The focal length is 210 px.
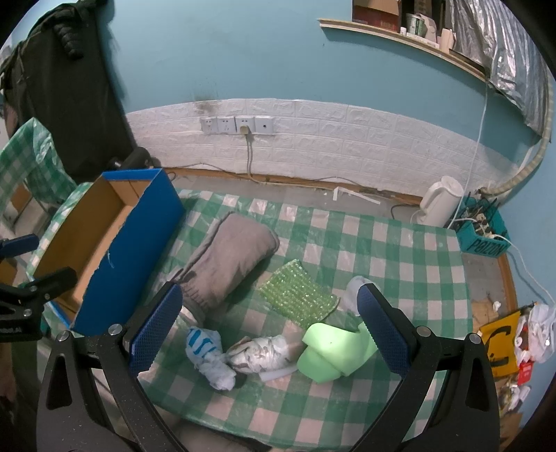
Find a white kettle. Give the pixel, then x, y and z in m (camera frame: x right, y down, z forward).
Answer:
(438, 205), at (0.675, -0.080, 0.662)

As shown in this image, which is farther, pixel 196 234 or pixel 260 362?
pixel 196 234

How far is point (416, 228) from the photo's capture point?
351 mm

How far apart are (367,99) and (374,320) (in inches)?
30.73

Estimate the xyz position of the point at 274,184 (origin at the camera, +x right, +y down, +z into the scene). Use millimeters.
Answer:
(25, -194, 1010)

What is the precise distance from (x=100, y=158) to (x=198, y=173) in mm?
556

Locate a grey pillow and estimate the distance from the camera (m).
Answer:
(229,264), 0.302 m

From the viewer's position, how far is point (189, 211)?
0.403m

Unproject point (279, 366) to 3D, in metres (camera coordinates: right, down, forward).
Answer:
(0.012, 0.168, 0.215)

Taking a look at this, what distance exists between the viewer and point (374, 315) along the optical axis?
3.29 inches

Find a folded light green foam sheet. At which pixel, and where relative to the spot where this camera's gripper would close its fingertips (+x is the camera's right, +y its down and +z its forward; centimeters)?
(333, 352), offset (5.5, 7.5, 2.9)

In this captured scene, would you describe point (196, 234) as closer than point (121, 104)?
Yes

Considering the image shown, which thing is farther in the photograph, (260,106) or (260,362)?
(260,106)

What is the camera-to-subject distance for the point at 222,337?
275 millimetres

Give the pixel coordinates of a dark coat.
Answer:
[63, 86]

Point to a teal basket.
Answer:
(481, 240)

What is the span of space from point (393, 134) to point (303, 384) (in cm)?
84.5

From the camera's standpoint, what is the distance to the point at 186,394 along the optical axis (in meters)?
0.207

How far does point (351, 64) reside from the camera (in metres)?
0.527

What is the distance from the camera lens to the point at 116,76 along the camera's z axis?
669 mm

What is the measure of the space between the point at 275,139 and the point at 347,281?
0.698 m

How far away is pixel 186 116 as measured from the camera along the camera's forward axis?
836mm
